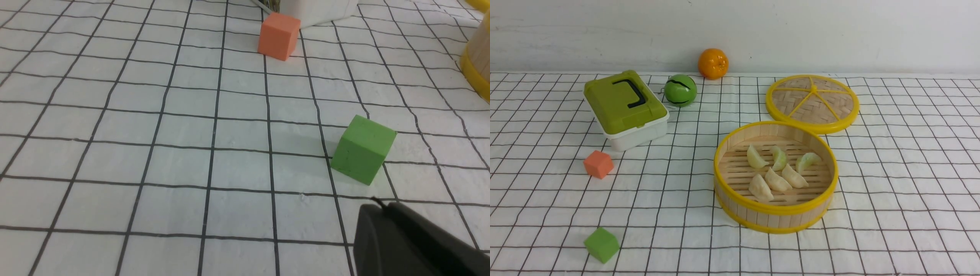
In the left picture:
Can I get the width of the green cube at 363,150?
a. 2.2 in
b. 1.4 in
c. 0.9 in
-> b
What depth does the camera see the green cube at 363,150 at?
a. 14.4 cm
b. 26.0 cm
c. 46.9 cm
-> b
